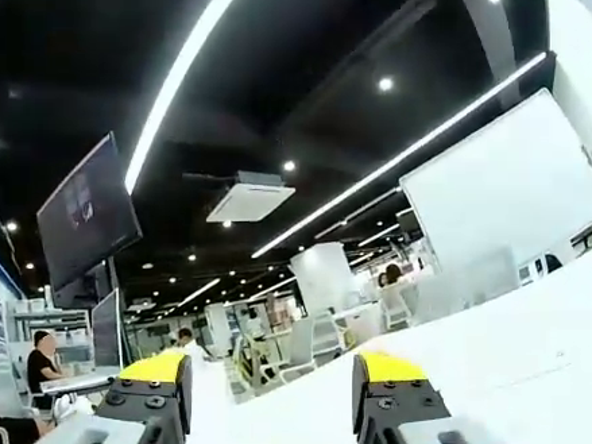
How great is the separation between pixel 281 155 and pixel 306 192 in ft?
3.61

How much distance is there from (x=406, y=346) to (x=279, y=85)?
261.2 centimetres

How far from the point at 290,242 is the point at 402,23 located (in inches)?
167.24

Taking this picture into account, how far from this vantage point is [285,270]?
521.1 centimetres

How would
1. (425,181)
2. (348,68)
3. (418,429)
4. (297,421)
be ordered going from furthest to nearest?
(348,68) > (425,181) > (297,421) > (418,429)

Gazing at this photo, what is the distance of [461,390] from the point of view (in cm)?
30.0

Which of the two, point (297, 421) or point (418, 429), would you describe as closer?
point (418, 429)

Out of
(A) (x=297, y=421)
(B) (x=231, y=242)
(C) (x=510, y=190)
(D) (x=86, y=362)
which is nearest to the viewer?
(A) (x=297, y=421)

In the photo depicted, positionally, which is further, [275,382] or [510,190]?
[275,382]

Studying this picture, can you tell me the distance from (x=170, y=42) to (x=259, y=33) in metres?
0.75

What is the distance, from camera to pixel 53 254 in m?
0.80

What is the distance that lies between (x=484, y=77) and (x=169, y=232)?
5.37m

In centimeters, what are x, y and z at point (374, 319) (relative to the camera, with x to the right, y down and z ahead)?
(100.6, 121.6, 335.3)

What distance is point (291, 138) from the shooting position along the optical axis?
3.35m

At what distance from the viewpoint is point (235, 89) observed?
97.93 inches

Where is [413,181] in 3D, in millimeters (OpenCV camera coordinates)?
(538, -186, 1214)

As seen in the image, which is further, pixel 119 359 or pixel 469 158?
pixel 469 158

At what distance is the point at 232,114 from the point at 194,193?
1.35 metres

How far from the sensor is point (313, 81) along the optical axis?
2706 mm

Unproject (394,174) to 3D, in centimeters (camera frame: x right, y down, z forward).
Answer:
(177.6, -84.8, 484.7)

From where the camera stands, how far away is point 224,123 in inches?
110.55

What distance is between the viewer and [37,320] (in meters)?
2.95

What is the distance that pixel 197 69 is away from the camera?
2135 mm
